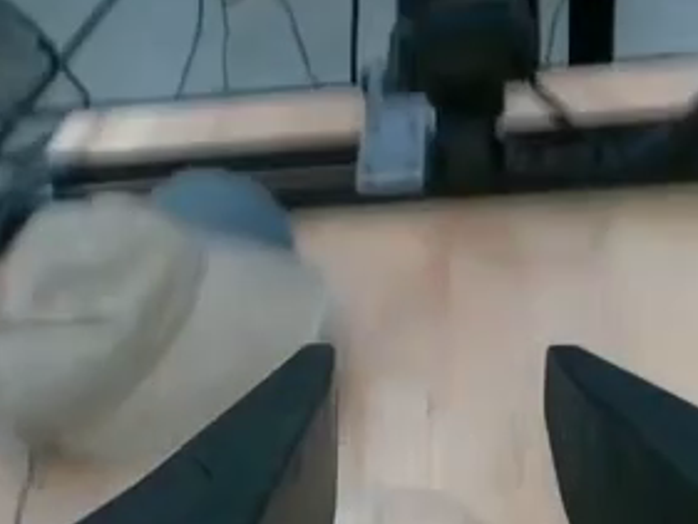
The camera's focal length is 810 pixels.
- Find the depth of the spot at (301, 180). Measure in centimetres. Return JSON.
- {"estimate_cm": 62.0}
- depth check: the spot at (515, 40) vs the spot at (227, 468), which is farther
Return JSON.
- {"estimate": "spot at (515, 40)"}
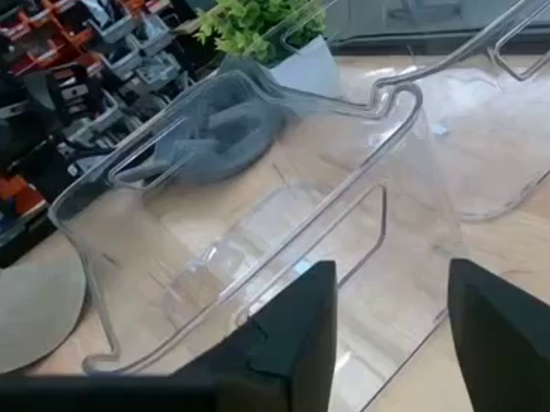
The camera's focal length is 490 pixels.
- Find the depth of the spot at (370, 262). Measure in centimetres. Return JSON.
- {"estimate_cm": 29.9}
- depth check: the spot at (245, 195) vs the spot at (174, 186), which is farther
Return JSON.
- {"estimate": "spot at (174, 186)"}
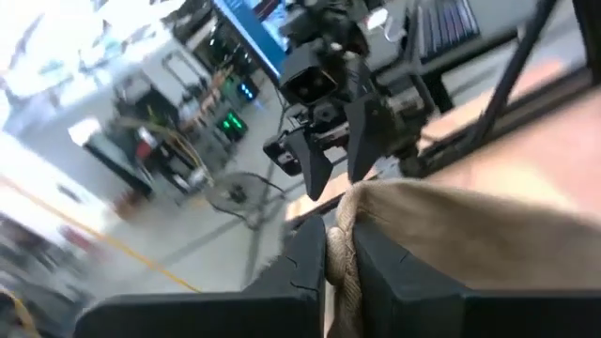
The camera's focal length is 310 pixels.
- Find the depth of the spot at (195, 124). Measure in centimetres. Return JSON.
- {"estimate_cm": 486.3}
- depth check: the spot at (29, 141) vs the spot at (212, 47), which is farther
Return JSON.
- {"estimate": "spot at (212, 47)"}
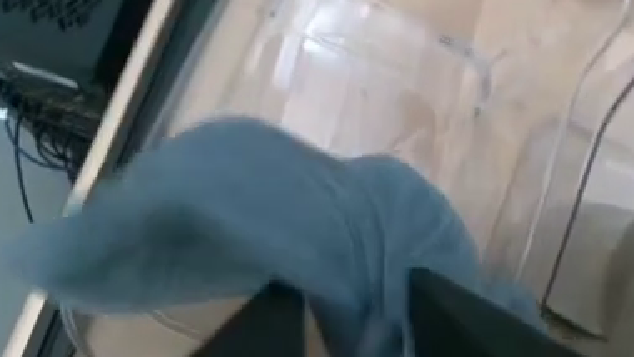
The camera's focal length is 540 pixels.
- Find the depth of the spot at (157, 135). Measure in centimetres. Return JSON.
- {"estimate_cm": 28.8}
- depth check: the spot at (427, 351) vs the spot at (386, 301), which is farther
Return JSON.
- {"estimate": "spot at (386, 301)"}
